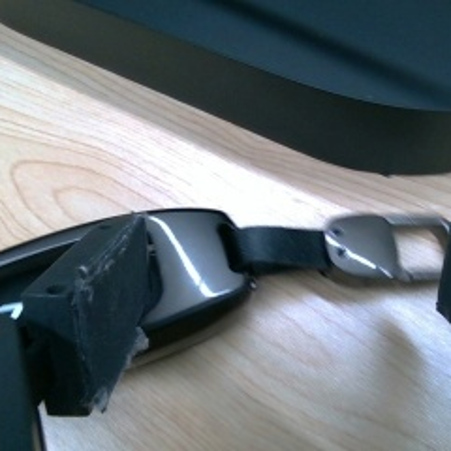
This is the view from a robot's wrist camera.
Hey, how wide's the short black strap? Something like 0.012 m.
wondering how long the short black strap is Best guess, 0.028 m.
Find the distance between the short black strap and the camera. Roughly 0.114 m.
